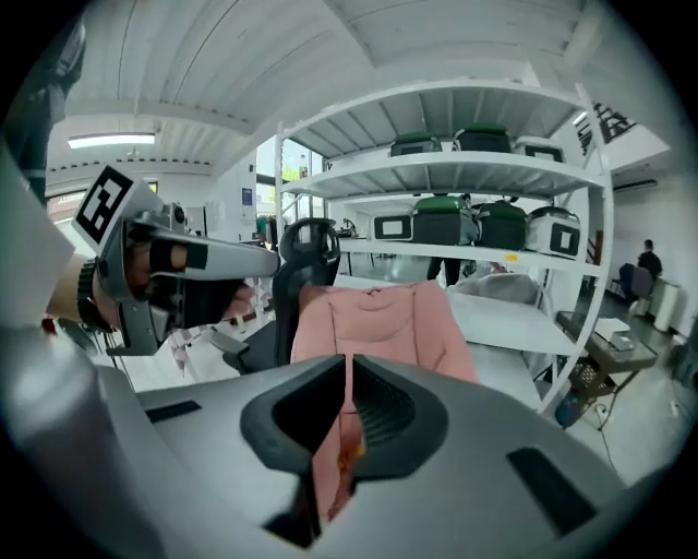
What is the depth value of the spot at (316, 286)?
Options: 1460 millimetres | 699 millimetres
699 millimetres
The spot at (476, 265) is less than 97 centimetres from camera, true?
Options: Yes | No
No
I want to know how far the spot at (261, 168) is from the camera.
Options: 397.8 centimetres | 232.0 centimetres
397.8 centimetres
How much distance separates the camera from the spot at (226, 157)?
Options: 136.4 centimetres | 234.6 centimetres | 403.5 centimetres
234.6 centimetres
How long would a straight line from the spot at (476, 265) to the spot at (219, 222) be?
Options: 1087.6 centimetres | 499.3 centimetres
499.3 centimetres
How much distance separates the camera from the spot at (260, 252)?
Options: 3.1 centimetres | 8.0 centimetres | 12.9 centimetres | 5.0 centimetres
12.9 centimetres
